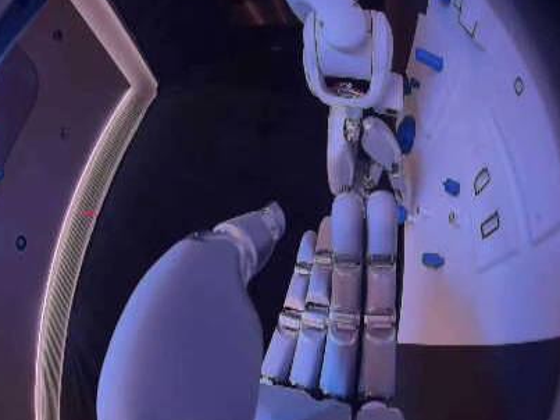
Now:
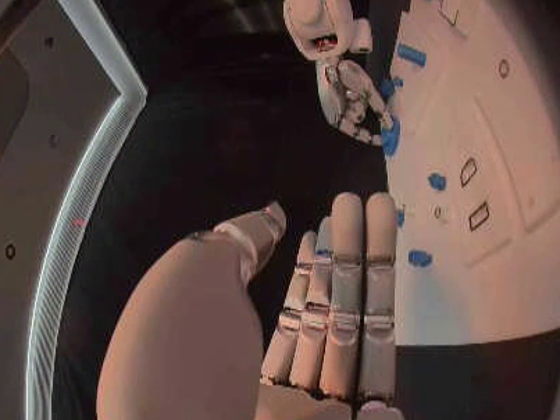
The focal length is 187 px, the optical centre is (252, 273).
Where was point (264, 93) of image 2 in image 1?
[276, 88]
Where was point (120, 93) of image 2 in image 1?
[130, 86]
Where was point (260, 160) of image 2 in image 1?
[272, 155]
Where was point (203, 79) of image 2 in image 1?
[214, 73]
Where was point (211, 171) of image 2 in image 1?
[223, 165]
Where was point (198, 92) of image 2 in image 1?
[209, 85]
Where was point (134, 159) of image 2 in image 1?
[144, 151]
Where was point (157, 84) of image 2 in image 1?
[168, 76]
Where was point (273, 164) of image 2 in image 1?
[285, 159]
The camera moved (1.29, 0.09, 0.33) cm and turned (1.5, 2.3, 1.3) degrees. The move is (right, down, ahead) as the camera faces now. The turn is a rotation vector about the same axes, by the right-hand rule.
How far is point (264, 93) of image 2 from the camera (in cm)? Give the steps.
Same point in image 1: (276, 88)
Lens distortion: small
Corrected for the turn = (276, 88) rotated by (-1.5, -2.3, -1.3) degrees = (264, 98)
Shift in y = 98 − 93 = 5 px, too small to triangulate
Estimated depth ≈ 93.1 cm
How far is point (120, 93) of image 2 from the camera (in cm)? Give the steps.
Same point in image 1: (130, 86)
Lens distortion: too large to triangulate
Estimated depth ≈ 112.4 cm
